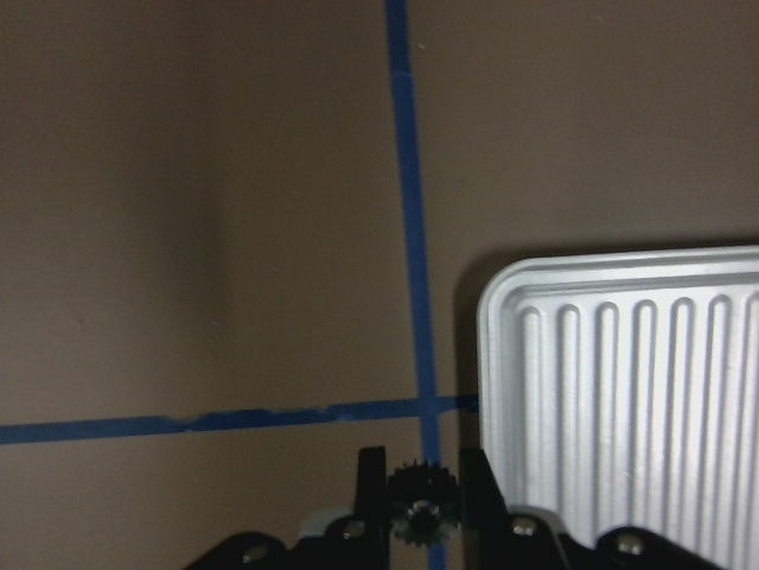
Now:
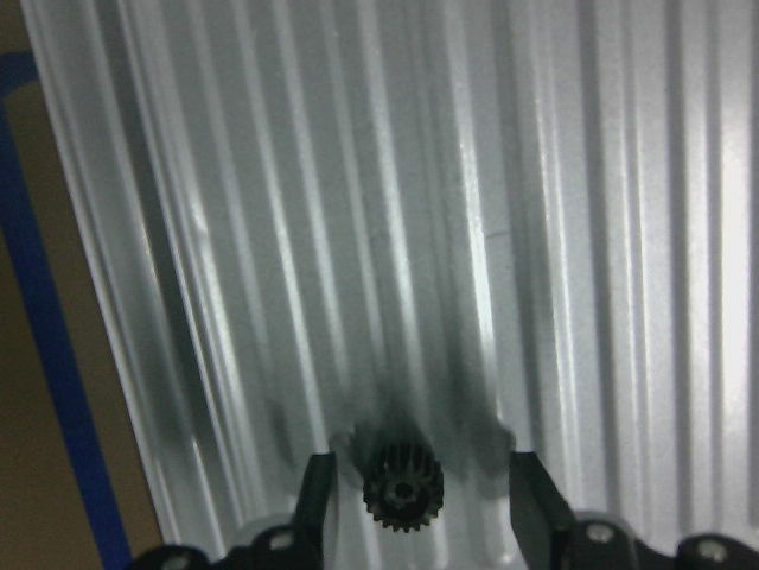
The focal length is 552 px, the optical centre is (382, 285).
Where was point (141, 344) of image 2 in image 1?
hidden
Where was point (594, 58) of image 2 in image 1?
[705, 414]
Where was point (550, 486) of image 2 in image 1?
on the gripper
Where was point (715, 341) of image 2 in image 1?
[743, 535]
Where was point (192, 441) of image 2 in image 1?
out of view
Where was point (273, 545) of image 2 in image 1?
on the gripper
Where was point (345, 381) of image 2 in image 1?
hidden
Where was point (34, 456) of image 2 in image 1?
out of view
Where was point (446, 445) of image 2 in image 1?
out of view
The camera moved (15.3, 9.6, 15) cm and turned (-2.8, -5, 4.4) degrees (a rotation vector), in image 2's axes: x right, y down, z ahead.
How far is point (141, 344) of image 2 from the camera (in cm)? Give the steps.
In image 1: hidden, so can't triangulate
Estimated depth ≈ 14.9 cm
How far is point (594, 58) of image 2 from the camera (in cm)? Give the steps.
In image 1: (705, 414)
Lens distortion: small
Without the rotation = (705, 414) rotated by (2.8, 5, -4.4) degrees = (778, 364)
Parallax in y = 364 - 58 = 306 px
Pixels from centre = 364 - 285 = 79 px
Depth = (focal length * move down - pixels from centre * move ahead) / parallax = (552 * 9.6 - 79 * 15) / 306 = (5299.2 - 1185) / 306 = 4114.2 / 306 = 13.4 cm
